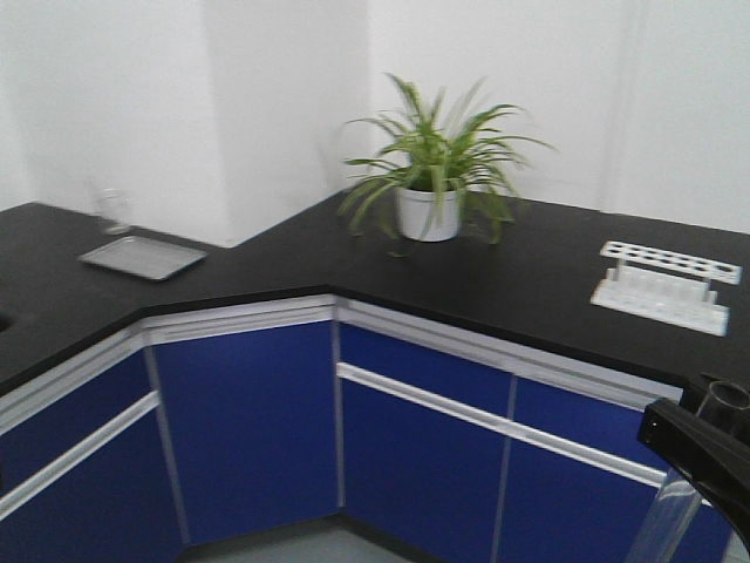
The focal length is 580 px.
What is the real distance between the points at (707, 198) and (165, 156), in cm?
131.7
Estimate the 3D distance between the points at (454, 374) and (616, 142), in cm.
80.0
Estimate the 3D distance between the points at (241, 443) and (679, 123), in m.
1.297
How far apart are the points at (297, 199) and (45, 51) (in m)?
0.693
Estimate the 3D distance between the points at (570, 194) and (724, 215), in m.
0.378
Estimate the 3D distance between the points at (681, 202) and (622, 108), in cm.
28.1
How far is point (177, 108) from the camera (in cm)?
126.1
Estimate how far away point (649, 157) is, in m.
1.476
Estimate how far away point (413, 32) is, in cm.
165.3
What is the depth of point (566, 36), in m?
1.471
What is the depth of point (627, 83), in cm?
143.4
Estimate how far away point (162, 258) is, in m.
1.295
